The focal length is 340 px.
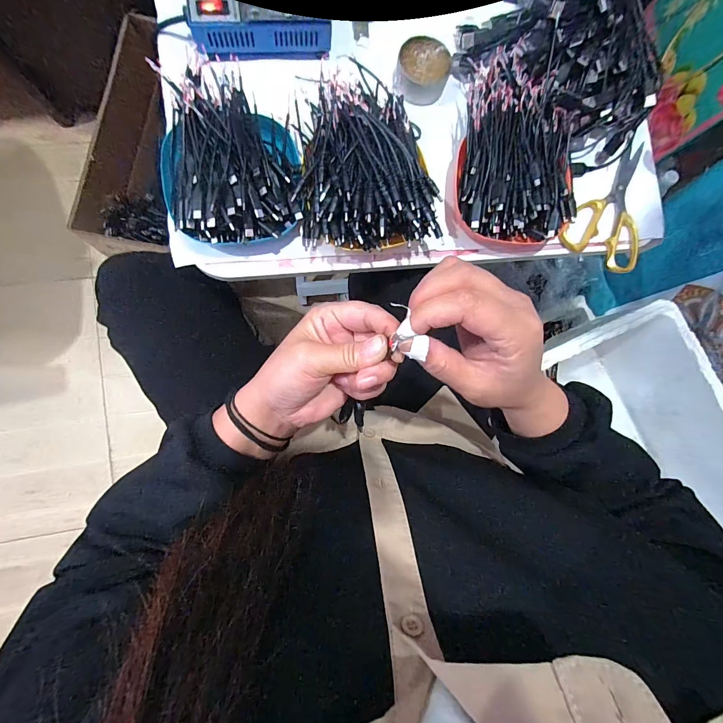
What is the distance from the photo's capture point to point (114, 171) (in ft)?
2.154

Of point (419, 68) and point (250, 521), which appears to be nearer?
point (250, 521)

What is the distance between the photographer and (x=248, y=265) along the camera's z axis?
38.1 centimetres

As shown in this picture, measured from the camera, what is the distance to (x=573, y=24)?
1.215 ft

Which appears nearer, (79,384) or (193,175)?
(193,175)

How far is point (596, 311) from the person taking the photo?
836 mm

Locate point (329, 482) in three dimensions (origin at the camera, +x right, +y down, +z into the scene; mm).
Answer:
(-31, 119, 336)

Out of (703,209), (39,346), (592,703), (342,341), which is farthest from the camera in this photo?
(39,346)

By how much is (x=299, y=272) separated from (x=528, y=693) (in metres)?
0.370

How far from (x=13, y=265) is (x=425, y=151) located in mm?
1059

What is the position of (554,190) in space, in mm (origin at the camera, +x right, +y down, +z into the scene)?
(209, -186, 375)

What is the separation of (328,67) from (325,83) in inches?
0.84

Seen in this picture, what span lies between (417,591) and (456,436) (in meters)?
0.195

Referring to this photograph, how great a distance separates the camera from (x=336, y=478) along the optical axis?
0.340 metres

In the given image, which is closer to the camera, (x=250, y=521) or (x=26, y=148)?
(x=250, y=521)

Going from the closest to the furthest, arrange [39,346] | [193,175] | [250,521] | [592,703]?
[592,703], [250,521], [193,175], [39,346]

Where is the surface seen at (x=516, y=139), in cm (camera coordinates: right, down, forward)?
(16.3, -23.4, 36.3)

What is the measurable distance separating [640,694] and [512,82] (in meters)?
0.487

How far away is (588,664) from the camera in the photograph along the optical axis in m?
0.128

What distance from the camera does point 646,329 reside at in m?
0.645

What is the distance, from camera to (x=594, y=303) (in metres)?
0.831

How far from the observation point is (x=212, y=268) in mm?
375

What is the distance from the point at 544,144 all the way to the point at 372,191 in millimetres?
212
